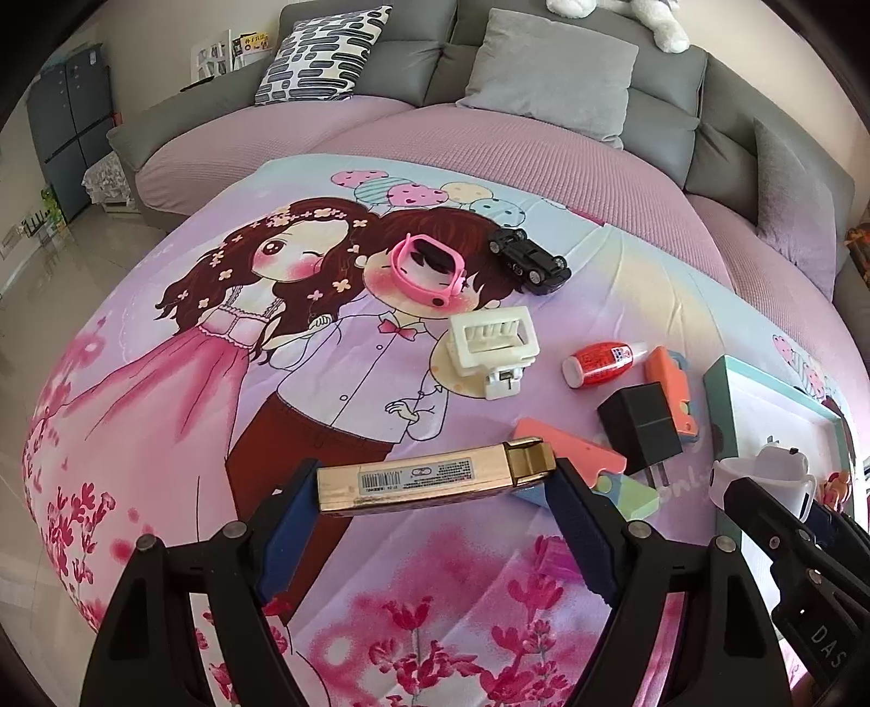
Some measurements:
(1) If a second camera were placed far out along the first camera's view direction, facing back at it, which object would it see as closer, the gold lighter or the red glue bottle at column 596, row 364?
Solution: the red glue bottle
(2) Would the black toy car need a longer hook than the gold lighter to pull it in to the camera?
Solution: yes
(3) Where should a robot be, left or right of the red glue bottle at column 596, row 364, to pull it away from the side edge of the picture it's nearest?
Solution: left
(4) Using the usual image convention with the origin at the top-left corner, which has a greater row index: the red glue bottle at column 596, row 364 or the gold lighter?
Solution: the gold lighter
